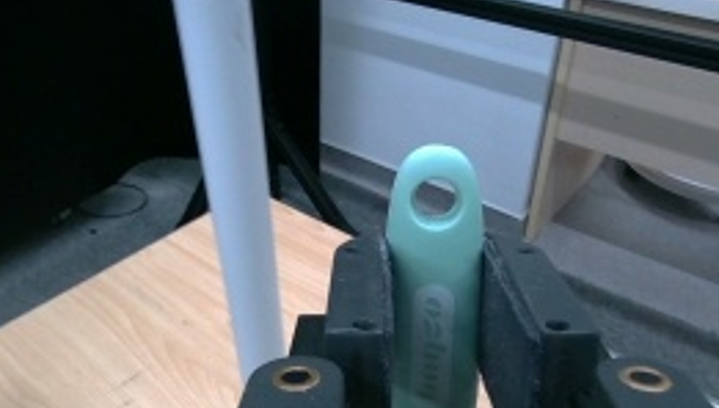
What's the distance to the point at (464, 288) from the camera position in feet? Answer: 0.3ft
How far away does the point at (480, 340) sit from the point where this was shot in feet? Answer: 0.3ft
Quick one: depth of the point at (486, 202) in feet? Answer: 5.7ft
